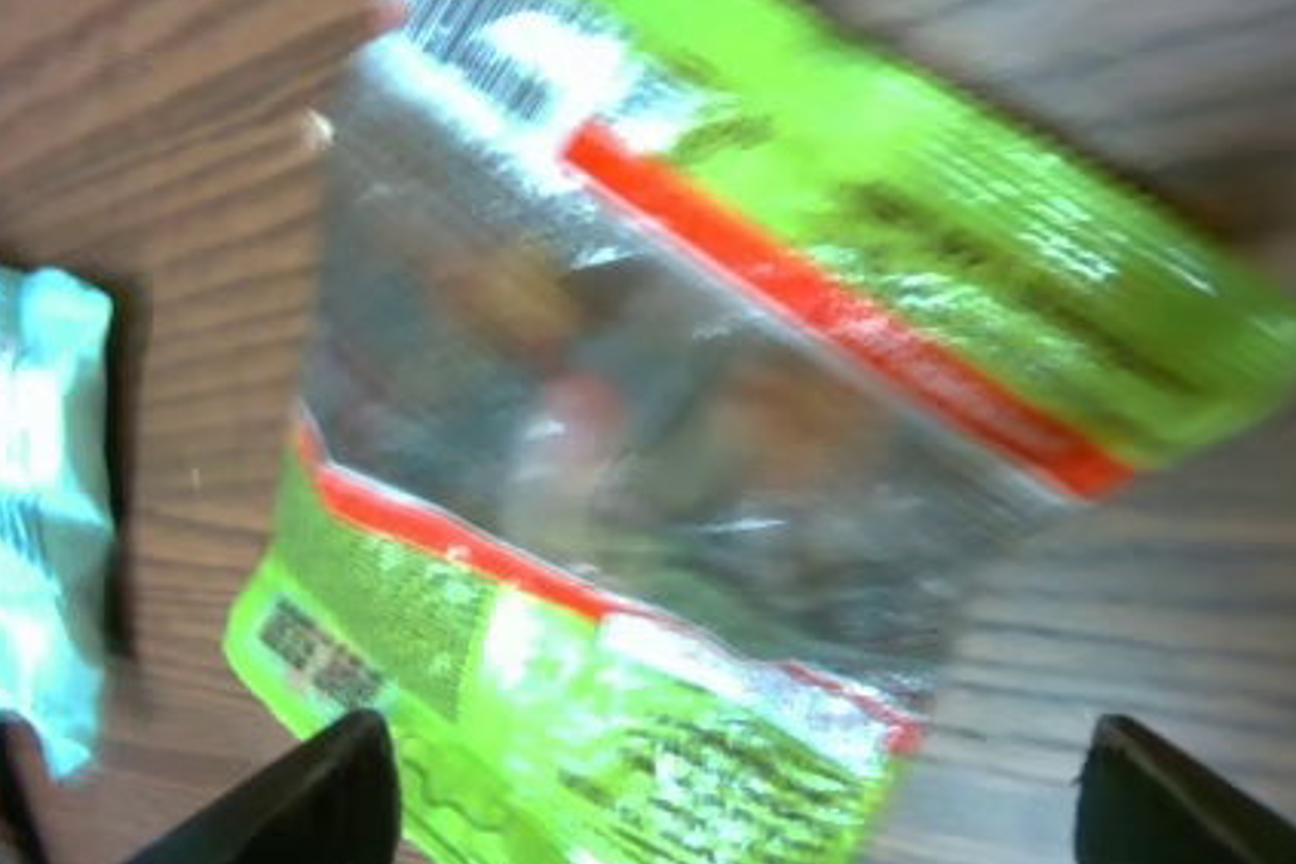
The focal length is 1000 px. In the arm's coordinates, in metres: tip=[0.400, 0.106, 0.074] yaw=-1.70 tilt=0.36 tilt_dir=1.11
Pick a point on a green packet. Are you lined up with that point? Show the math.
Green packet: at (684, 635)
Where the gripper would land: (899, 463)
Error right in the picture ≈ -0.032 m
Error up in the picture ≈ -0.030 m
Picture right, in the arm's axes = (cos(yaw), sin(yaw)) = (cos(-1.70), sin(-1.70)) = (-0.129, -0.992)
Picture up, in the arm's axes = (-sin(yaw), cos(yaw)) = (0.992, -0.129)
Move = error right × picture right + error up × picture up = -0.032 × (-0.129, -0.992) + (-0.030) × (0.992, -0.129) = (-0.026, 0.036) m
Target = tip + move = (0.400, 0.106) + (-0.026, 0.036) = (0.374, 0.142) m
Length of the move = √((-0.026)² + 0.036²) = 0.044 m
Lined up (within 0.02 m)? 0.044 ≥ 0.02, so no
